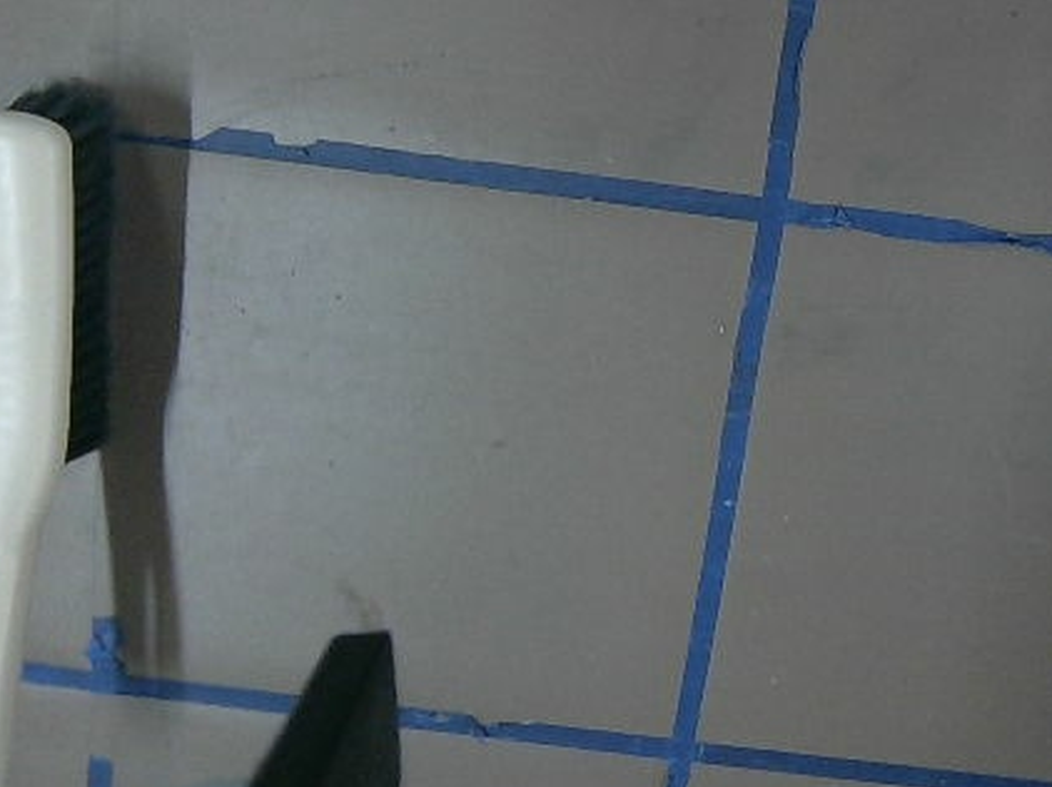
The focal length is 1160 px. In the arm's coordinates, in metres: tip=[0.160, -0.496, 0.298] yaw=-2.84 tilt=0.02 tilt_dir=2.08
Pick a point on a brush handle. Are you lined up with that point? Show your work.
Brush handle: at (13, 155)
Spot straight below the gripper: (683, 288)
Offset right in the image: about -0.228 m
Offset up in the image: about 0.062 m
Image right, in the arm's axes = (cos(yaw), sin(yaw)) = (cos(-2.84), sin(-2.84)) = (-0.955, -0.297)
Image up, in the arm's axes = (-sin(yaw), cos(yaw)) = (0.297, -0.955)
Move = offset right * image right + offset up * image up = -0.228 * (-0.955, -0.297) + 0.062 * (0.297, -0.955) = (0.236, 0.009) m
Goal = tip + move = (0.160, -0.496) + (0.236, 0.009) = (0.396, -0.487) m
Distance to move = sqrt(0.236^2 + 0.009^2) = 0.236 m
Lined up (within 0.02 m)? 0.236 >= 0.02, so no
